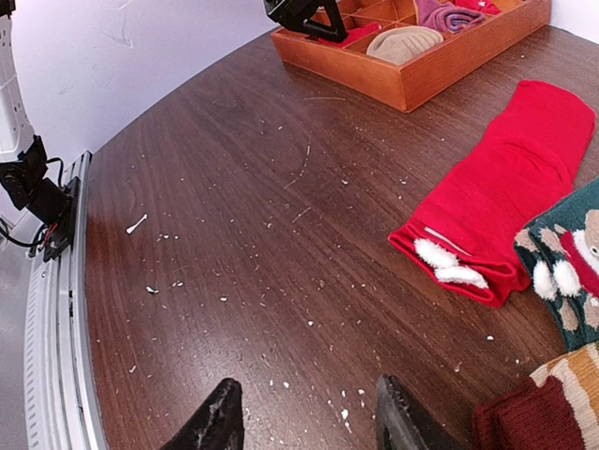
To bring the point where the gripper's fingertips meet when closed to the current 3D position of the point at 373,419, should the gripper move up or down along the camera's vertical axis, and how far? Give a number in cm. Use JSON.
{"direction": "down", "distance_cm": 5.0}

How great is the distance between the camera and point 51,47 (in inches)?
16.40

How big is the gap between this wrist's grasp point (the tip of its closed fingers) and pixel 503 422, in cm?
10.1

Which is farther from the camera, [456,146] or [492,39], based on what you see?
[492,39]

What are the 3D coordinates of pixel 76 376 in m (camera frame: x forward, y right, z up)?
(0.230, -0.222, -0.150)

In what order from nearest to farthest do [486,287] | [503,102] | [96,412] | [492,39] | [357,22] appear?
1. [486,287]
2. [96,412]
3. [503,102]
4. [492,39]
5. [357,22]

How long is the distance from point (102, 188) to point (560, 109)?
586mm

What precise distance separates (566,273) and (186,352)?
9.79 inches

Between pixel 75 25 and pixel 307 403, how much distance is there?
0.70 metres

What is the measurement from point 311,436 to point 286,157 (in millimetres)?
235

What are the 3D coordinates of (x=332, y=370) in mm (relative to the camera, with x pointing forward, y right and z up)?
(170, 17, -85)

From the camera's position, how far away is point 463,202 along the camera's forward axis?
0.19 m

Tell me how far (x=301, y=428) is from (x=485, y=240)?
0.15 m

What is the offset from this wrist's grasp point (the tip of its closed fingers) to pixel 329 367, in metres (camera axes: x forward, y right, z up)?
(0.079, 0.014, -0.029)

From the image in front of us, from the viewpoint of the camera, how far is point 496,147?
0.20m

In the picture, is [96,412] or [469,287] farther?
[96,412]

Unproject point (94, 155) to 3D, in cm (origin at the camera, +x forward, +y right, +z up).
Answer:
(54.8, -42.9, 13.9)

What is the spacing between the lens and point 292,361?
7.12 inches

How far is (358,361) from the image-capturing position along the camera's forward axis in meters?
0.17

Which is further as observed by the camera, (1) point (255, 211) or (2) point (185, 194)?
(2) point (185, 194)

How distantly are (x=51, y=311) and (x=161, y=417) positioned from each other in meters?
0.24

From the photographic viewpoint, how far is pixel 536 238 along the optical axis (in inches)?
5.66

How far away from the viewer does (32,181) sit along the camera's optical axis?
13.51 inches

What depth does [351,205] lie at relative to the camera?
23.6cm

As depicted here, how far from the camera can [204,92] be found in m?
0.49

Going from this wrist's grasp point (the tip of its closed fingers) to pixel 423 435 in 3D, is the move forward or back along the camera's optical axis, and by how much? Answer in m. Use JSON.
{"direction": "back", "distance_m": 0.035}

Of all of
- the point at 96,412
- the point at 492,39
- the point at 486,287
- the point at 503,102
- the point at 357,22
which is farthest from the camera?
the point at 357,22
